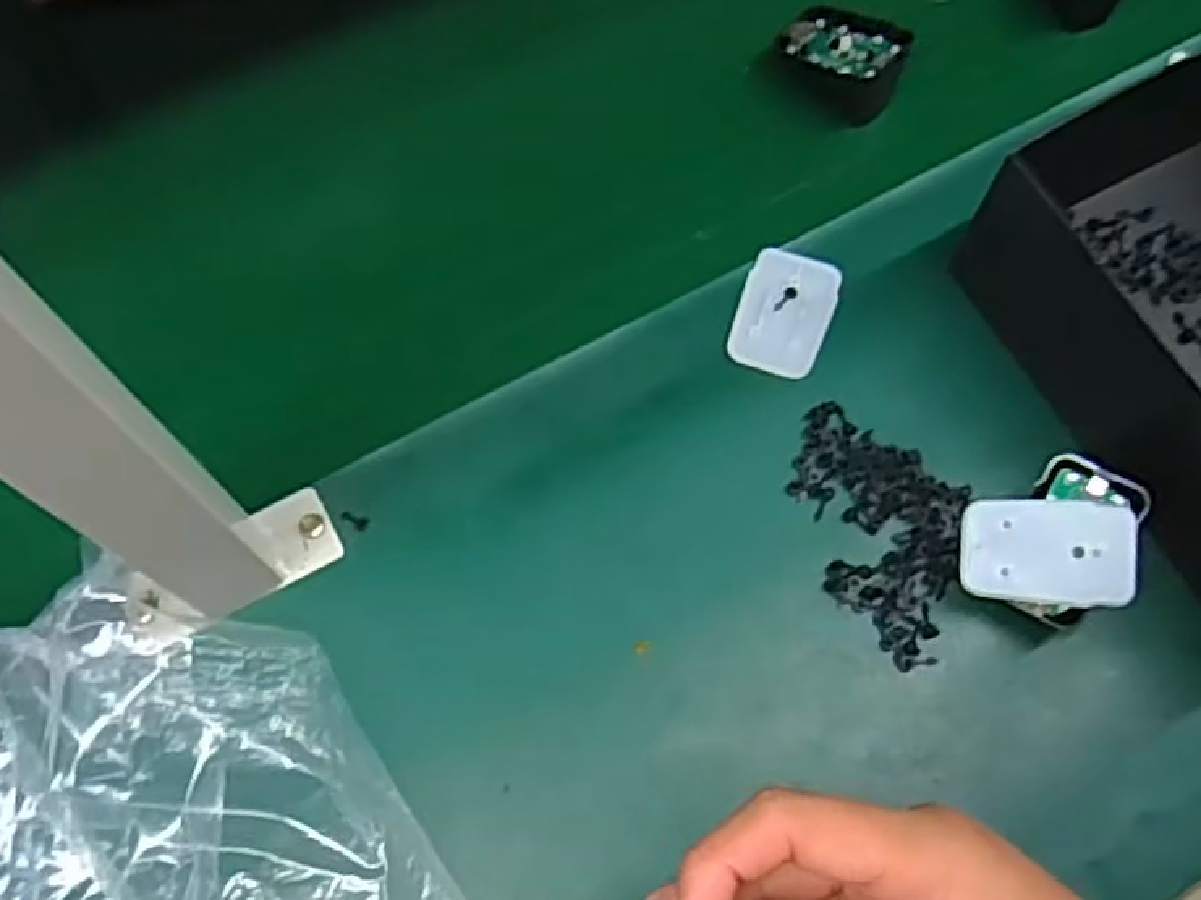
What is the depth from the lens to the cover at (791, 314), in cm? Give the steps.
Edge pixels: (804, 255), (767, 374)
Actual span across the view ≈ 6.2 cm
Span in pixels = √((804 − 767)² + (374 − 255)²) = 125 px
Focal length ≈ 1010 px
Depth = focal length × actual span ÷ span in pixels = 1010 × 6.2 ÷ 125 = 50.1 cm
